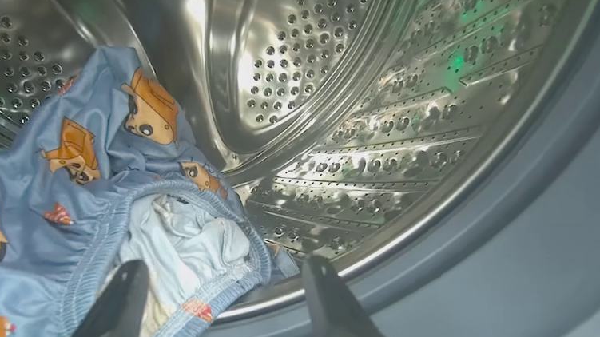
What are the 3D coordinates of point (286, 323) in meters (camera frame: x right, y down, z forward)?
(-0.006, 0.075, 0.184)

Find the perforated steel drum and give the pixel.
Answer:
[364, 80]

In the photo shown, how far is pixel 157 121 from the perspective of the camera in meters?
0.249

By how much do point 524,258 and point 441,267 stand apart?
3.0cm

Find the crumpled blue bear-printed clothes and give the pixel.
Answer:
(77, 231)

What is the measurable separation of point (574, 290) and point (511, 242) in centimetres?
2.6

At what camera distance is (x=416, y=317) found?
163 millimetres

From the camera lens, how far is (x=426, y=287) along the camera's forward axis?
0.168 meters

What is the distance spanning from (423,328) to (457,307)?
1.5cm

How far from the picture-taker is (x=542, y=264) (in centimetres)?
14.4

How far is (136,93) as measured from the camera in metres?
0.241

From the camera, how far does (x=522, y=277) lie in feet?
0.481

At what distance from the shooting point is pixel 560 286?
0.450 feet

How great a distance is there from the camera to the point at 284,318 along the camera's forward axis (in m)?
0.188

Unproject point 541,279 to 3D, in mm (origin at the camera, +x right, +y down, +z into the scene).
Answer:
(81, 38, 142)
